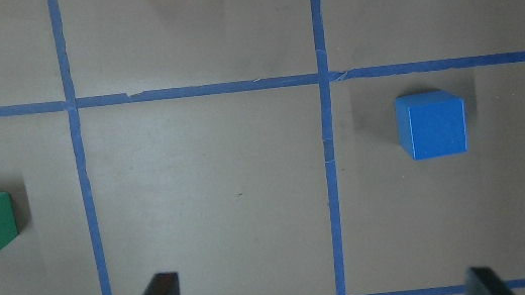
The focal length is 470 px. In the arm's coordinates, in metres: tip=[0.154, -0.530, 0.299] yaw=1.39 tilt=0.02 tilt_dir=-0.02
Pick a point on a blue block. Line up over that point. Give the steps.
Blue block: at (431, 126)
Where the gripper would land: (296, 130)
Error right in the picture ~ 0.116 m
Error up in the picture ~ 0.009 m
Picture right, in the arm's axes = (cos(yaw), sin(yaw)) = (cos(1.39), sin(1.39)) = (0.180, 0.984)
Picture up, in the arm's axes = (-sin(yaw), cos(yaw)) = (-0.984, 0.180)
Move = error right * picture right + error up * picture up = 0.116 * (0.180, 0.984) + 0.009 * (-0.984, 0.180) = (0.012, 0.116) m
Goal = tip + move = (0.154, -0.530) + (0.012, 0.116) = (0.166, -0.414) m
Distance to move = sqrt(0.012**2 + 0.116**2) = 0.117 m
Lined up before the move (within 0.02 m)? 0.117 >= 0.02, so no
